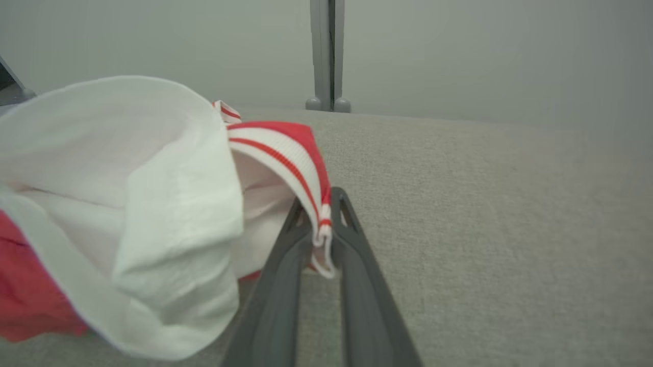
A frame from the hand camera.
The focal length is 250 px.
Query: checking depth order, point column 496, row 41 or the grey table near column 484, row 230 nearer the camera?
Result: grey table near column 484, row 230
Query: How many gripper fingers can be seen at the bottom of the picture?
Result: Two
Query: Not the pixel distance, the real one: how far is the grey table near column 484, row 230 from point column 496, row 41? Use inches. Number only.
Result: 17
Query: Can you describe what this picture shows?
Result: A gripper is at a piece of red and white striped fabric above a grey surface, with a pale wall behind it.
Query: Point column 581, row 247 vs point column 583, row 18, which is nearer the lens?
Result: point column 581, row 247
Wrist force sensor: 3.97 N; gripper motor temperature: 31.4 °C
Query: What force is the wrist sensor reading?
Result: The wrist force sensor reads 3.97 N.
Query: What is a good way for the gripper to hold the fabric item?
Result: Pinch an edge firmly
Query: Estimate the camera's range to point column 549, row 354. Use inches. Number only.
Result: 5
